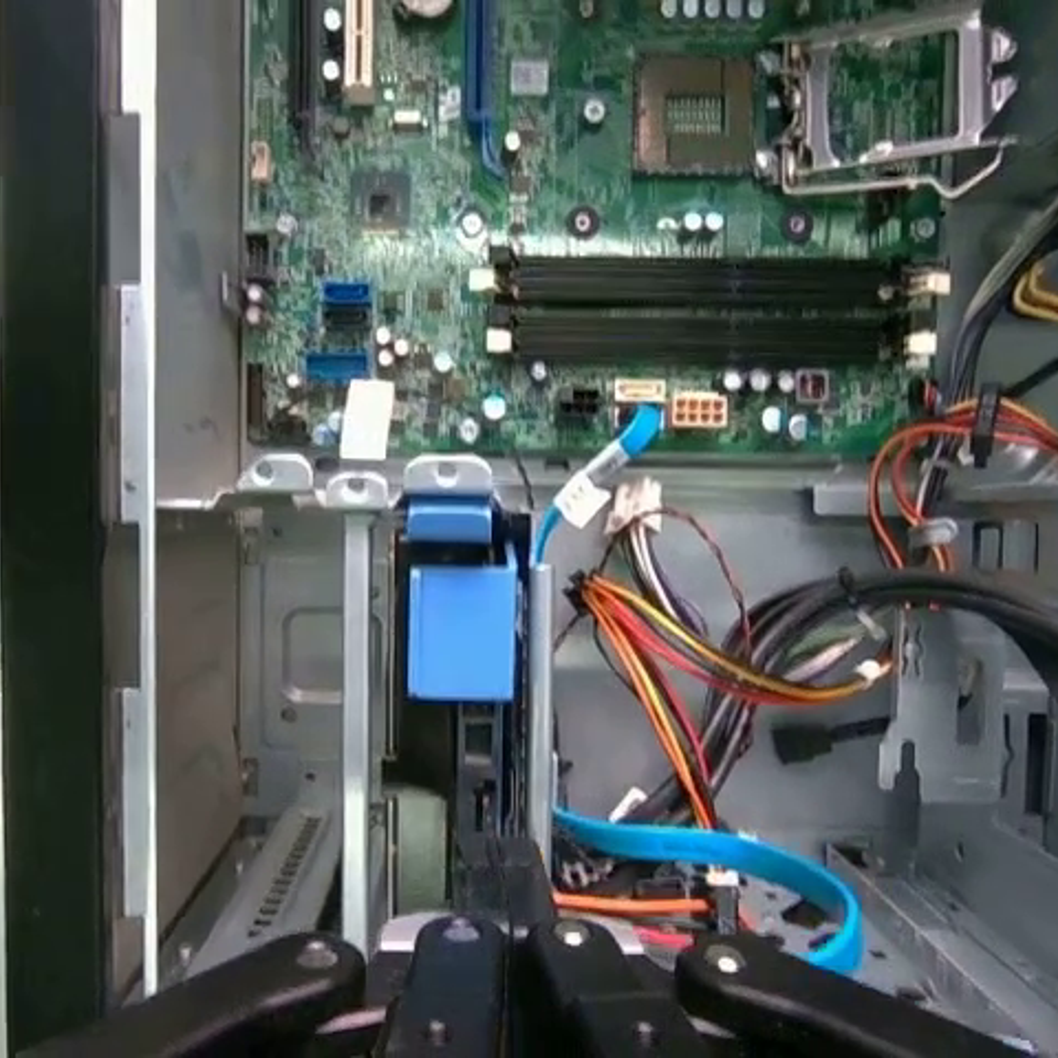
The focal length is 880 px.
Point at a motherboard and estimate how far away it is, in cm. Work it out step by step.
Position in the image: (523, 219)
Edge pixels: (248, 226), (938, 229)
Size in the image = sqrt((938 - 248)^2 + (229 - 226)^2) = 690 px
Real size: about 24.0 cm
Depth = focal length * real size / size in the image = 880 * 24.0 / 690 = 30.6 cm
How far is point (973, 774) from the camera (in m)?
0.27
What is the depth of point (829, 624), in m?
0.30
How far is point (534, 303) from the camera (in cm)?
30.1
